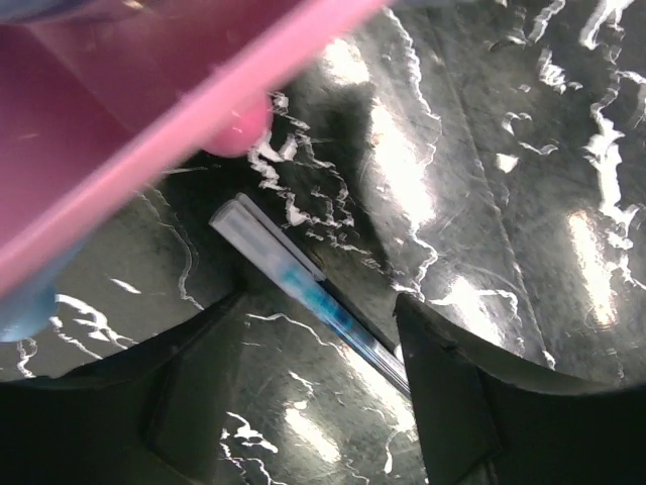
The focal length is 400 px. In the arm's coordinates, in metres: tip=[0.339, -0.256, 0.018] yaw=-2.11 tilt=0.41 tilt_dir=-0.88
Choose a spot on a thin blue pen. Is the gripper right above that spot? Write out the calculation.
Thin blue pen: pixel (294, 278)
Spot straight below the gripper: (319, 297)
Error right in the image ≈ -0.009 m
Error up in the image ≈ 0.011 m
Image right, in the arm's axes = (cos(yaw), sin(yaw)) = (cos(-2.11), sin(-2.11)) = (-0.513, -0.858)
Image up, in the arm's axes = (-sin(yaw), cos(yaw)) = (0.858, -0.513)
Move = error right * image right + error up * image up = -0.009 * (-0.513, -0.858) + 0.011 * (0.858, -0.513) = (0.014, 0.002) m
Target = tip + move = (0.339, -0.256) + (0.014, 0.002) = (0.353, -0.254) m
Distance to move = sqrt(0.014^2 + 0.002^2) = 0.014 m
Lined up (within 0.02 m)? 0.014 < 0.02, so yes
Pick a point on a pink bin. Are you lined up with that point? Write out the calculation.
Pink bin: pixel (122, 112)
Spot straight below the gripper: (319, 297)
Error right in the image ≈ -0.056 m
Error up in the image ≈ 0.068 m
Image right, in the arm's axes = (cos(yaw), sin(yaw)) = (cos(-2.11), sin(-2.11)) = (-0.513, -0.858)
Image up, in the arm's axes = (-sin(yaw), cos(yaw)) = (0.858, -0.513)
Move = error right * image right + error up * image up = -0.056 * (-0.513, -0.858) + 0.068 * (0.858, -0.513) = (0.087, 0.013) m
Target = tip + move = (0.339, -0.256) + (0.087, 0.013) = (0.426, -0.243) m
Distance to move = sqrt(0.087^2 + 0.013^2) = 0.088 m
Lined up (within 0.02 m)? 0.088 >= 0.02, so no
